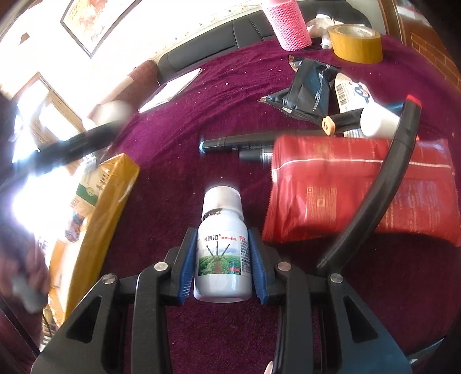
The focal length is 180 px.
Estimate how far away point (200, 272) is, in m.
0.09
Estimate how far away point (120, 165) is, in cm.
24.0
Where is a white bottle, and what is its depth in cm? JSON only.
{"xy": [223, 270], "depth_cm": 8.3}
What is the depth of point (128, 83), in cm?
121.1
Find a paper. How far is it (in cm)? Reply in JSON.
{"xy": [173, 87], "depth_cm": 47.3}
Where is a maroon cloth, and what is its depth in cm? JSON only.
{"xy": [213, 105], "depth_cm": 27.4}
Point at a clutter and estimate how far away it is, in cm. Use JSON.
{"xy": [322, 178], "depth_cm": 9.9}
